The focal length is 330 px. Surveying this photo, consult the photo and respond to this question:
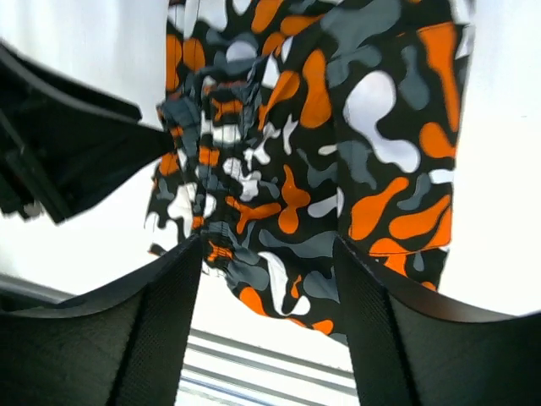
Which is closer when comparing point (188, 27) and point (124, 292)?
point (124, 292)

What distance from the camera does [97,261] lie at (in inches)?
15.08

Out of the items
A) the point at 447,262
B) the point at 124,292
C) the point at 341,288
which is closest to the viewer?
the point at 124,292

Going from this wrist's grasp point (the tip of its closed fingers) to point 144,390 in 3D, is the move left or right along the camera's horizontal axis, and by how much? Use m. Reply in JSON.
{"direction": "left", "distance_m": 0.030}

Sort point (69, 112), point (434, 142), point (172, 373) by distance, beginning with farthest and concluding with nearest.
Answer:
point (434, 142) > point (69, 112) > point (172, 373)

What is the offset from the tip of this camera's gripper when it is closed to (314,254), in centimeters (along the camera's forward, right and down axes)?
(7.2, 3.1, 1.6)

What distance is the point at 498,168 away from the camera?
254 mm

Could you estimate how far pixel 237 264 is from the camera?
10.12 inches

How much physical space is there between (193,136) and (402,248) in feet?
0.584

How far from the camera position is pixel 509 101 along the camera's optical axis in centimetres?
24.2

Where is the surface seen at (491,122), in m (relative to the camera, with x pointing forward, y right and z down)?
(0.248, 0.166, -0.061)

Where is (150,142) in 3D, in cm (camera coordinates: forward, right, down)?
(20.9, -7.6, -3.8)

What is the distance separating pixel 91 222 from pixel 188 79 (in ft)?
0.660

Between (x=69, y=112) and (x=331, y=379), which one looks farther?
(x=331, y=379)

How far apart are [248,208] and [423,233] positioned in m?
0.127

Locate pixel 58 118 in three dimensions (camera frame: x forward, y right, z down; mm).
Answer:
(165, -107, -42)

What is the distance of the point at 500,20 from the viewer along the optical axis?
0.766 feet

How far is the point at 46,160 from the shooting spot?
0.169 metres

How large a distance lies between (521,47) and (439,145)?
0.388 feet

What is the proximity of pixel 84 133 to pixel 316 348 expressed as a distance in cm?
28.2

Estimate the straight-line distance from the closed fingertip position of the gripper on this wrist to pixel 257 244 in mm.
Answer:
88

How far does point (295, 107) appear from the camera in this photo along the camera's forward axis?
0.232 m

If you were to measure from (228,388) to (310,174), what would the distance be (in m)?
0.276

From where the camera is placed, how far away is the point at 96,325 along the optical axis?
0.201ft

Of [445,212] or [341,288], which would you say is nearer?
[341,288]

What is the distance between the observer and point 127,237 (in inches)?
14.29

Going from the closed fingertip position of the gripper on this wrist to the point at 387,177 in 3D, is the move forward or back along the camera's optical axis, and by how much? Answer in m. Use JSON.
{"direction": "forward", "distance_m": 0.046}
